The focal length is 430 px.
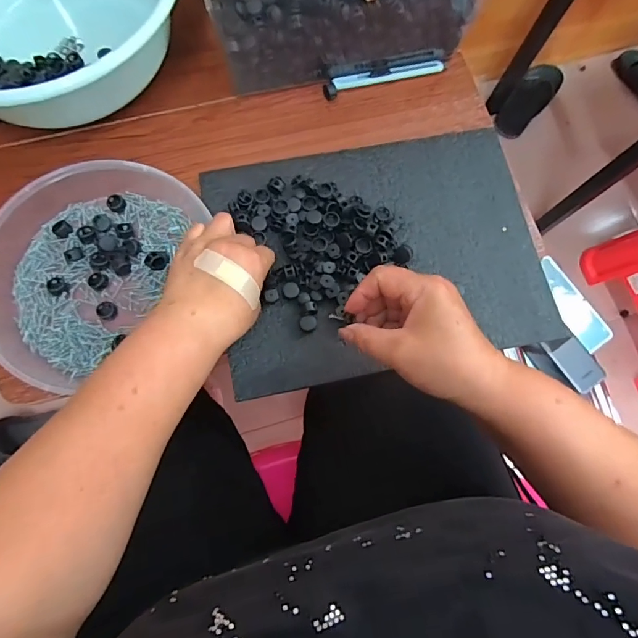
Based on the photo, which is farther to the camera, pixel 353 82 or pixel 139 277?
pixel 353 82

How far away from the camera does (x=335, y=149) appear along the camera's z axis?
493 mm

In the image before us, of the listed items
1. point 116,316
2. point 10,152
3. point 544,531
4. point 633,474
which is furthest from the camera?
point 10,152

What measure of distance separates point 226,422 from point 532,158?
1098 mm

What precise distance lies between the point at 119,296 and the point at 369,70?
1.268 ft

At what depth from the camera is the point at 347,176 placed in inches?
18.65

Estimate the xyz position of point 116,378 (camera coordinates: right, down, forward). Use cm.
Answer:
(-13.1, 3.8, 27.6)

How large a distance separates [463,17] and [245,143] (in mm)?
284

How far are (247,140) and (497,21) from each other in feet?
3.091

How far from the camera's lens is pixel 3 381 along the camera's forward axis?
0.400 m

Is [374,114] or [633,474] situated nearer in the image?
[633,474]

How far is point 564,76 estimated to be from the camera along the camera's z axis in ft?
4.072

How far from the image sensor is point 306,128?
50.4 cm

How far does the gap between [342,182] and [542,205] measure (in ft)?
2.843

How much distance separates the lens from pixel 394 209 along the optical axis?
1.537 feet

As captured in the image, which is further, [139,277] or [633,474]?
[139,277]

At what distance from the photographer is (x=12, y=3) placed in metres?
0.493

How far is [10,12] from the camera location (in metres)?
0.496

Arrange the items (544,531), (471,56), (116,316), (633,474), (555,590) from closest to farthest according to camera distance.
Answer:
1. (555,590)
2. (544,531)
3. (633,474)
4. (116,316)
5. (471,56)

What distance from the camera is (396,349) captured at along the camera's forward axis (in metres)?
0.303

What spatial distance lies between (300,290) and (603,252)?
2.959 ft

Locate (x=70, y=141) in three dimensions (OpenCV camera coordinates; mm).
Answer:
(-298, -212, 512)

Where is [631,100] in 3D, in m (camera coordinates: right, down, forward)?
(0.827, -0.580, 1.172)
